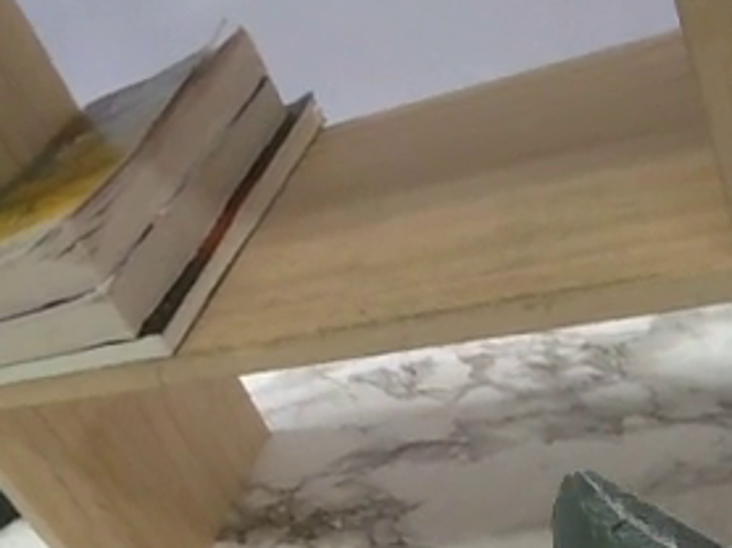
Estimate the extra distance from the camera to the surface at [406, 457] compared with the surface at [9, 375]. In millimeters, please.
194 mm.

Estimate the extra distance from the camera to the surface at [633, 459] compared with the surface at [664, 277]. In millimeters, please.
243 mm.

Estimate the extra distance from the camera to the surface at [225, 475] compared with the surface at [96, 412]. In millimeters, please.
103 mm.

What's the camera's distance to the surface at [151, 528]? In millimeters, please.
613 mm.

